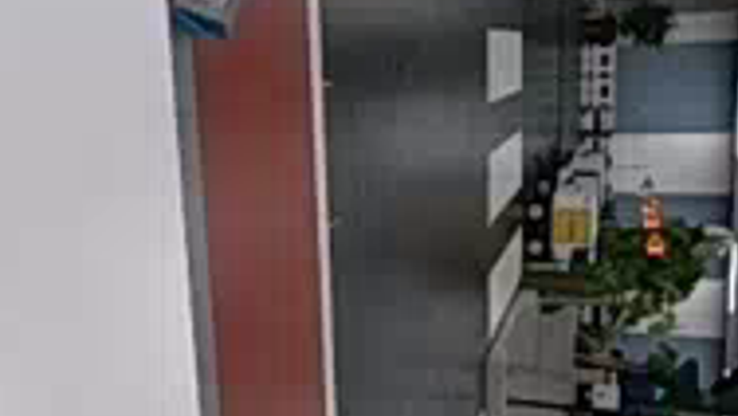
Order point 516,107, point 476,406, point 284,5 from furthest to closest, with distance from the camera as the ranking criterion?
point 516,107, point 476,406, point 284,5

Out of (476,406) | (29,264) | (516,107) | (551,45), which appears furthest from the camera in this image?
(551,45)

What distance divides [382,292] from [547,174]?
6.909 meters

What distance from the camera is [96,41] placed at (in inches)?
15.49

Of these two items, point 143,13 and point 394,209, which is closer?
point 143,13

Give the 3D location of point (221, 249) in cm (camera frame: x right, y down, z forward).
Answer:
(-45.2, 12.6, 256.2)

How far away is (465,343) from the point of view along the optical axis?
596.5cm

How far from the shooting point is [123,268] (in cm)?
41.9

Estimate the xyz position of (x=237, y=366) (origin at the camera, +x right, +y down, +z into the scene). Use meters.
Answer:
(-0.426, 0.511, 2.695)

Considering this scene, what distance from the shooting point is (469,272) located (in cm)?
604.4

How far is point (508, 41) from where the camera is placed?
7682mm

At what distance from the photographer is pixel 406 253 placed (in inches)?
175.12

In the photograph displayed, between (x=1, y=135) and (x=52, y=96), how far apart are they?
3.7 cm

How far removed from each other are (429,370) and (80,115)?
15.452 ft

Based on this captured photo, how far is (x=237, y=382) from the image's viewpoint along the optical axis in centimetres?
270.2

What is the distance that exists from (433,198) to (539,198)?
184.57 inches

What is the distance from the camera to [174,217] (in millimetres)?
462

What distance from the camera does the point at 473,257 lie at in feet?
20.501

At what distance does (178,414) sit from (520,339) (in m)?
7.650

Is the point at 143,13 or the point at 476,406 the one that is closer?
the point at 143,13

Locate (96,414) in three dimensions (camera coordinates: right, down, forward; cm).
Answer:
(-13.3, 10.1, 40.1)

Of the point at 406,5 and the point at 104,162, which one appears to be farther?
the point at 406,5

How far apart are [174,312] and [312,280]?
9.171 feet
